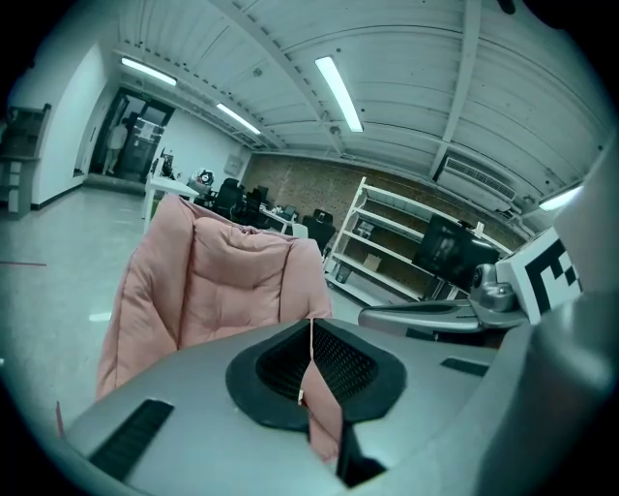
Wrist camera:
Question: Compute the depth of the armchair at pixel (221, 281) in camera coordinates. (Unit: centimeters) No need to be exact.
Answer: 44 cm

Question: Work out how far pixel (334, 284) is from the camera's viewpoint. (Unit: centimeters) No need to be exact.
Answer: 269 cm

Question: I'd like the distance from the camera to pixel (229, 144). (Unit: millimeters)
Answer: 3881 mm

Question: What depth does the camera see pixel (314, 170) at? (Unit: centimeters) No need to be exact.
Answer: 352 cm

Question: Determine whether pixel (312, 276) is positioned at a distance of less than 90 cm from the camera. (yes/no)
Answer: yes

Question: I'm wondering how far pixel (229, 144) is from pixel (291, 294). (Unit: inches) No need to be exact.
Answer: 218 in

